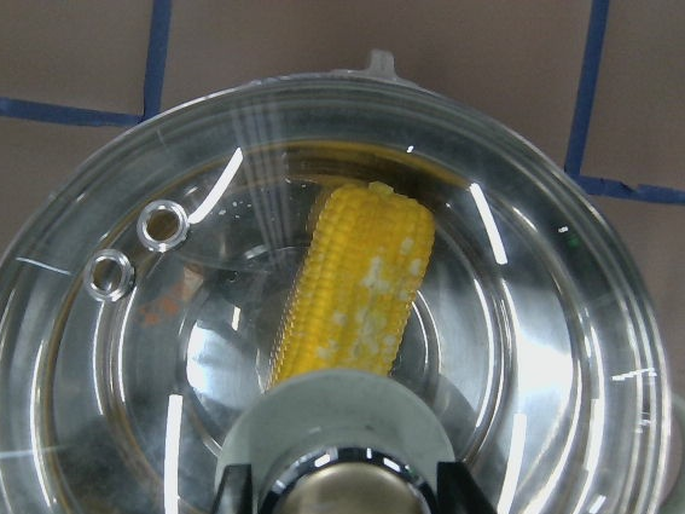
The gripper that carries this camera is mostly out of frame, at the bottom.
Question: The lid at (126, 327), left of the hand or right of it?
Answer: Left

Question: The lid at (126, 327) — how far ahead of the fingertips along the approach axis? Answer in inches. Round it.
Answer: Approx. 3 in

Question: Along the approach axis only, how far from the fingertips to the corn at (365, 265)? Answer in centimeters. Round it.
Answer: Approx. 7 cm

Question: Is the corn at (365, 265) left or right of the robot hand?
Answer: Right

